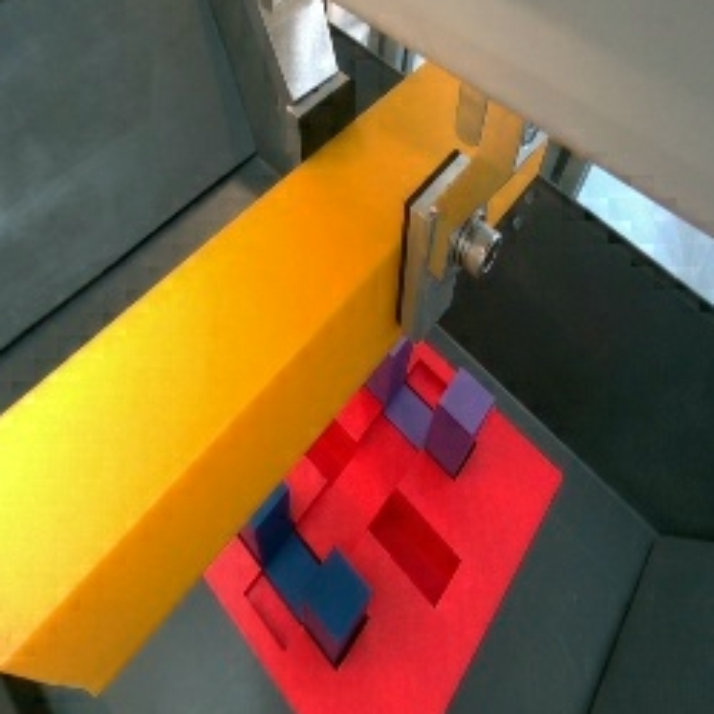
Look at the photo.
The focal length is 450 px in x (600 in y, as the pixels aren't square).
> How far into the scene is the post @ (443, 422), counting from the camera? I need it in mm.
324 mm
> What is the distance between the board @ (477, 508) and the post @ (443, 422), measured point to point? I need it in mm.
61 mm
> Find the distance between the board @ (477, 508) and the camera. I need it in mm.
341 mm
